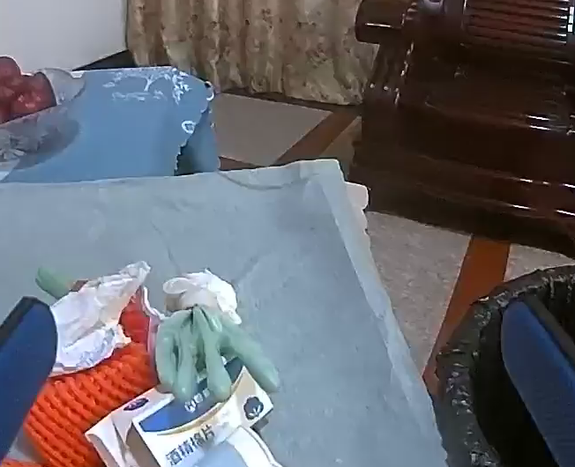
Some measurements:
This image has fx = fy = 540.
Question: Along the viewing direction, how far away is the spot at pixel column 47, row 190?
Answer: 0.660 meters

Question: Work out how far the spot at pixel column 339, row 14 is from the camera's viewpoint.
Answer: 2.203 meters

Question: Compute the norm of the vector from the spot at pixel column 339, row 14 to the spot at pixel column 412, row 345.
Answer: 1.588 meters

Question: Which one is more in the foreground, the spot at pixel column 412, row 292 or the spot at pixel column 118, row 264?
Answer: the spot at pixel column 118, row 264

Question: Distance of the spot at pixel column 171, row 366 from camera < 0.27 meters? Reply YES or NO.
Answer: NO

